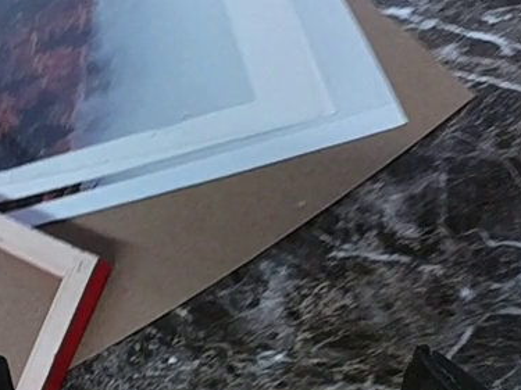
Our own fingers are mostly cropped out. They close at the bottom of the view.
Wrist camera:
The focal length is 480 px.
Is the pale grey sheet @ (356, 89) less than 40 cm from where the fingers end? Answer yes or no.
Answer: yes
